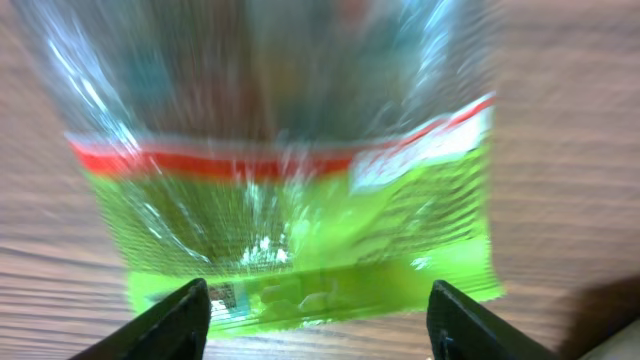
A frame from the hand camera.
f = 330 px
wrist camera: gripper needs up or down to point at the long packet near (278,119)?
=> Up
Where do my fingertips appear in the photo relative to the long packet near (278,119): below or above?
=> Below
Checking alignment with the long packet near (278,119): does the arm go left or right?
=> Left
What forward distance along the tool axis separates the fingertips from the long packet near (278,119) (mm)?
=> 39 millimetres
